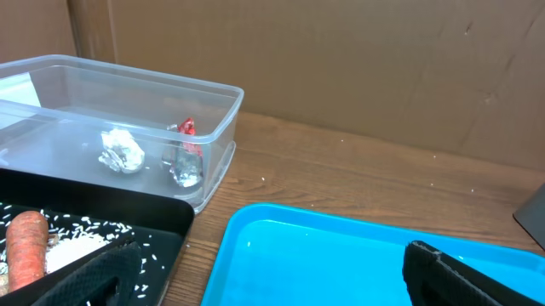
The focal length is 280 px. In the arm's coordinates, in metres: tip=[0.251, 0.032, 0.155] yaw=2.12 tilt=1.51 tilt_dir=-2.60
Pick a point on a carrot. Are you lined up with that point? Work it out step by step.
Carrot: pixel (27, 234)
Going straight down, the gripper lands: below the picture
Offset right in the picture ~ -0.192 m
Offset up in the picture ~ 0.104 m
Picture right, in the arm's axes = (cos(yaw), sin(yaw)) = (cos(2.12), sin(2.12)) = (-0.522, 0.853)
Picture up, in the arm's axes = (-sin(yaw), cos(yaw)) = (-0.853, -0.522)
Move = offset right * picture right + offset up * picture up = -0.192 * (-0.522, 0.853) + 0.104 * (-0.853, -0.522) = (0.012, -0.218) m
New position = tip + move = (0.251, 0.032) + (0.012, -0.218) = (0.263, -0.186) m
Distance to move = sqrt(0.012**2 + (-0.218)**2) = 0.218 m
Lined up (within 0.02 m)? 0.218 >= 0.02, so no
